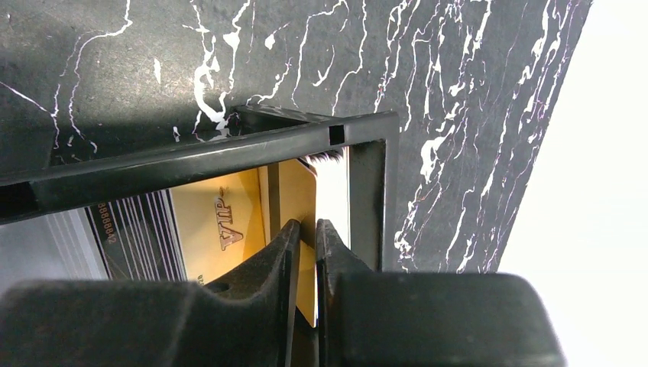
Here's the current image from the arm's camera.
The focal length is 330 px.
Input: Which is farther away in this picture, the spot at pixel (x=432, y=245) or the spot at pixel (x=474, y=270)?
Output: The spot at pixel (x=474, y=270)
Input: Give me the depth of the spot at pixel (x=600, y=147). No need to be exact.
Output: 16 inches
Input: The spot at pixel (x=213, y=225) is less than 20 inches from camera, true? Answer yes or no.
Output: Yes
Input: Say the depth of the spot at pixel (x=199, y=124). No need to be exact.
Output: 7 inches
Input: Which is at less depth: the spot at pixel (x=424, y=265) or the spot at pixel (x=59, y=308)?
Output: The spot at pixel (x=59, y=308)
